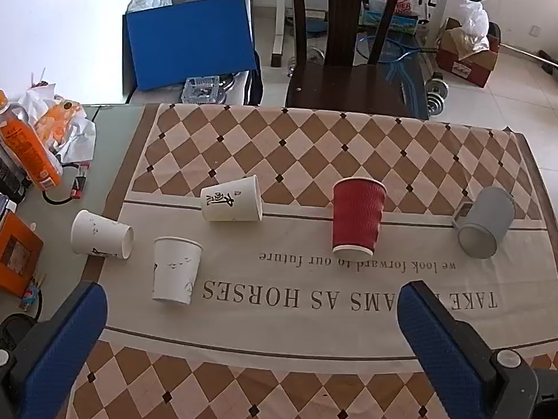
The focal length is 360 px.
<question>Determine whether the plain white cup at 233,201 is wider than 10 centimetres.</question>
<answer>no</answer>
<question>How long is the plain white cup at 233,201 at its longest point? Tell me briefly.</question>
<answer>Roughly 9.3 centimetres.</answer>
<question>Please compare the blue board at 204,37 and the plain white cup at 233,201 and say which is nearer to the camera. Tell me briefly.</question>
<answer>The plain white cup, I think.</answer>
